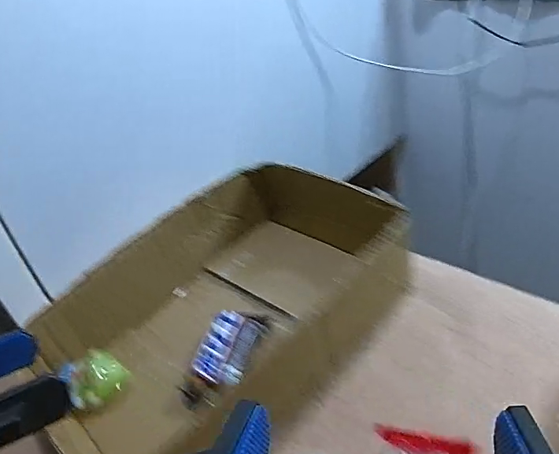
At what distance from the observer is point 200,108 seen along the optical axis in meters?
0.507

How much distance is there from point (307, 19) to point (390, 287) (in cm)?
40.4

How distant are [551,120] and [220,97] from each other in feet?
1.498

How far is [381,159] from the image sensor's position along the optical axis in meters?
0.851

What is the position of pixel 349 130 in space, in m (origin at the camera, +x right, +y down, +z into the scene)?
(0.100, -0.145, 0.707)

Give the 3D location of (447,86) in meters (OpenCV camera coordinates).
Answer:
(0.254, -0.228, 0.709)

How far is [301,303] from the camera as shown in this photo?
0.345 metres

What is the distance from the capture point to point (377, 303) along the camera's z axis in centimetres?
30.6

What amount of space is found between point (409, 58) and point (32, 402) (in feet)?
2.386

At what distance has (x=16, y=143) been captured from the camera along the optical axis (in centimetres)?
37.1

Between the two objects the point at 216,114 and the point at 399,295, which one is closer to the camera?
the point at 399,295

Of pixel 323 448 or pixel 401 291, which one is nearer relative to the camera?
pixel 323 448

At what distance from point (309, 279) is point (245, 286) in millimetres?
51

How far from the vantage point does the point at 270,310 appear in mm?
349

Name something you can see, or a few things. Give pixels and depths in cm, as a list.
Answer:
- green jelly cup (102, 380): 30.6 cm
- chocolate bar (224, 348): 30.3 cm

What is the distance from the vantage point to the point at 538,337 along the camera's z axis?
10.93 inches

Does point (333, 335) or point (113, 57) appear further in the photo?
point (113, 57)

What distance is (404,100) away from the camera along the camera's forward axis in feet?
2.565
